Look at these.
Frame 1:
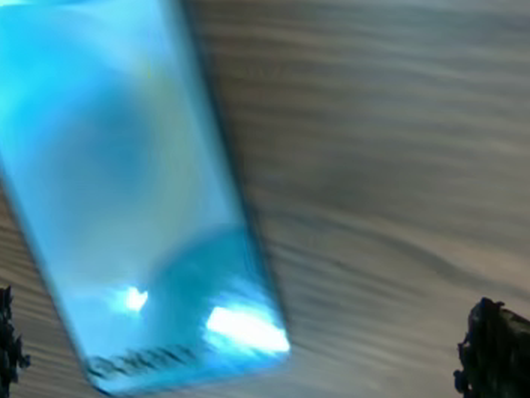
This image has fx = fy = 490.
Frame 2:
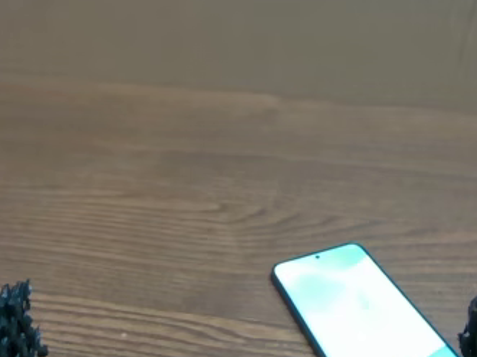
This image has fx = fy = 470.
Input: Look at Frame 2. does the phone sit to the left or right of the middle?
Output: Right
